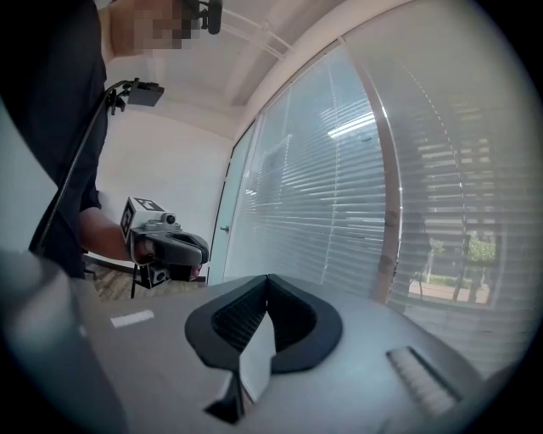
> Estimate how far from the lens the spot at x=365, y=258 is.
(A) 252 mm (B) 122 mm
A
> How much distance separates the camera from the spot at x=282, y=110?
(A) 251 mm (B) 436 mm (C) 758 mm
C
> For the spot at x=332, y=185 and the spot at x=341, y=275, whose distance to the camera is larger?
(A) the spot at x=341, y=275 (B) the spot at x=332, y=185
B
> nearer the camera? the spot at x=296, y=229 or the spot at x=243, y=125
(A) the spot at x=243, y=125 (B) the spot at x=296, y=229
B
